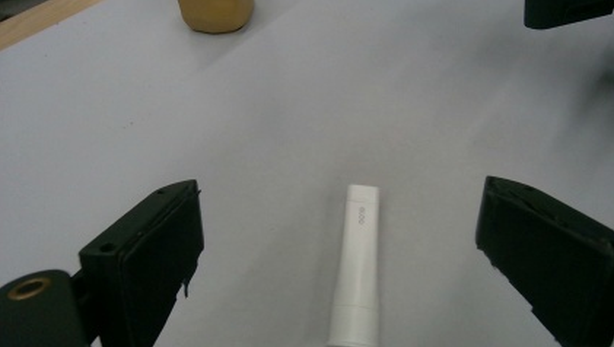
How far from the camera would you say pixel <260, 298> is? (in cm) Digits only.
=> 17.9
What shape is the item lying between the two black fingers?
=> Long and slim, like a stick.
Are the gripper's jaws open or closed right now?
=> Open.
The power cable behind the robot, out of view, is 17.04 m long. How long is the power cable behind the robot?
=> 17.04 m
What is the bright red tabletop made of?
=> The tabletop is whitish-grey, not red.
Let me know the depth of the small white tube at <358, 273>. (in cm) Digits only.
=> 16.7
